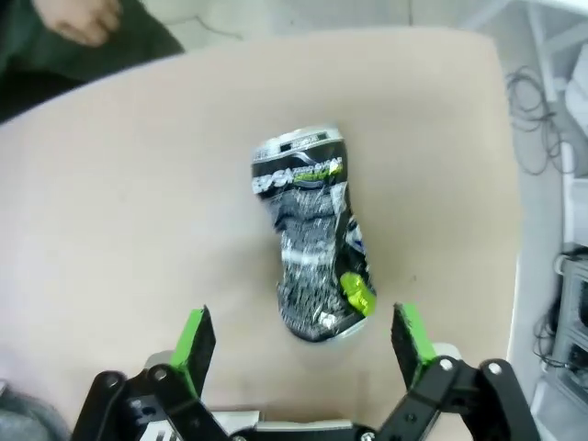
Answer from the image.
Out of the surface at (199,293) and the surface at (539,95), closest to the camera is the surface at (199,293).
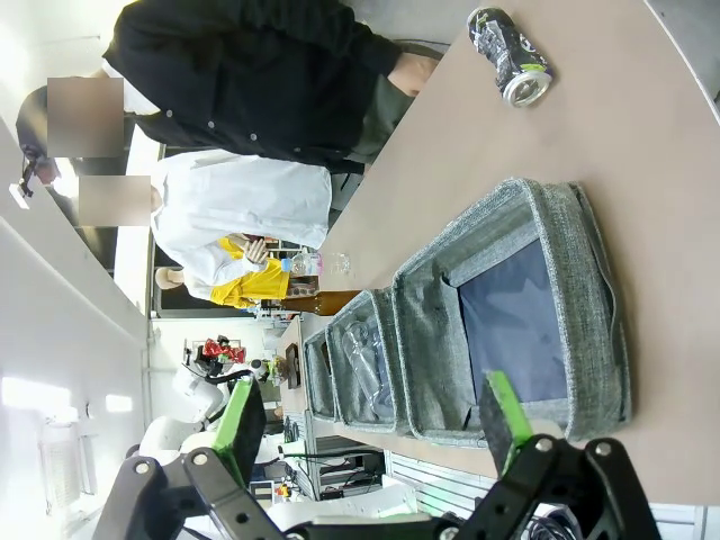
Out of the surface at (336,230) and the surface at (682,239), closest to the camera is the surface at (682,239).
